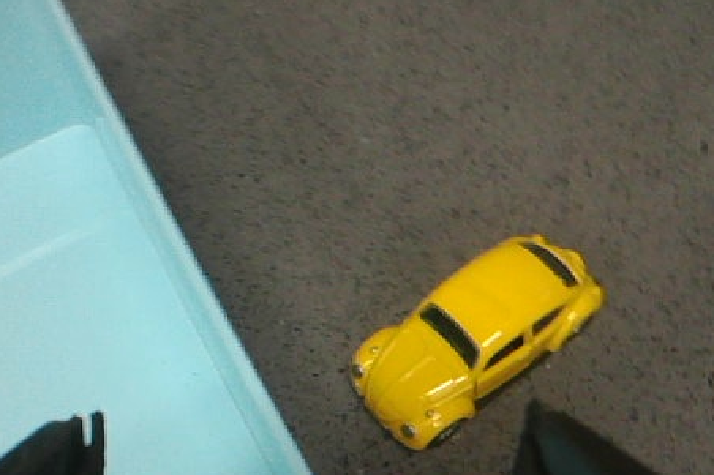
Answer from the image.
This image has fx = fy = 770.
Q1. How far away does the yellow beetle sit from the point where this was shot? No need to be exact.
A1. about 12 in

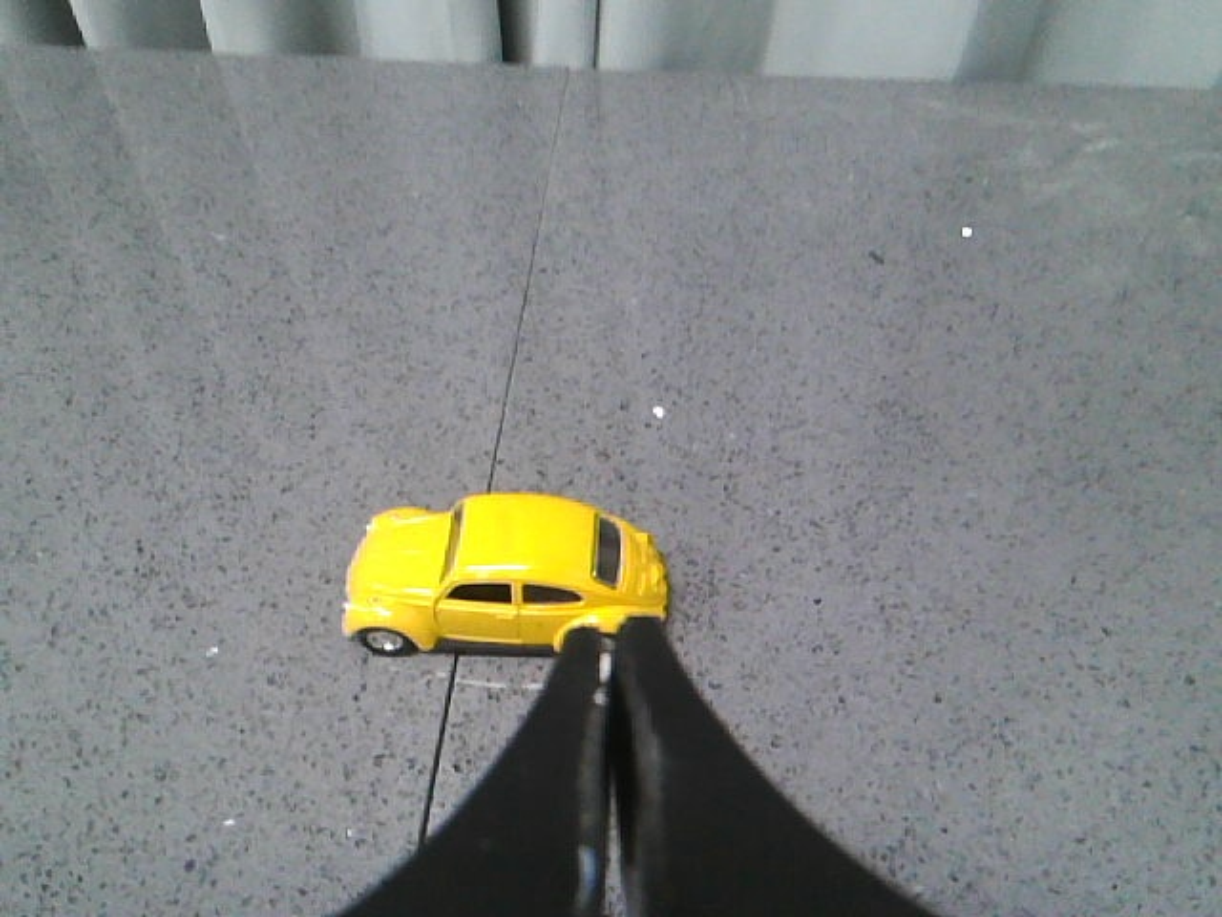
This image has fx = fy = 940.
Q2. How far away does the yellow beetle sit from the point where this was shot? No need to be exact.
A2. about 11 in

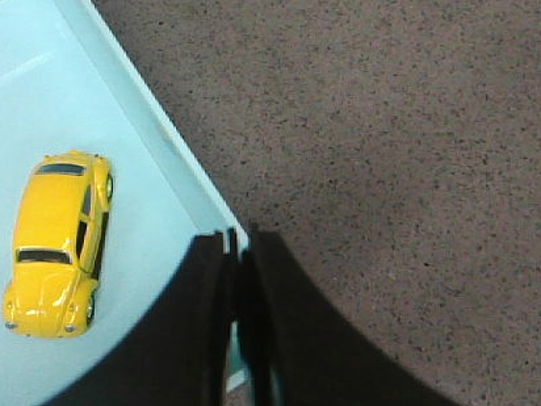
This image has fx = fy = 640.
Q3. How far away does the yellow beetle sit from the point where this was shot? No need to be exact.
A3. about 14 in

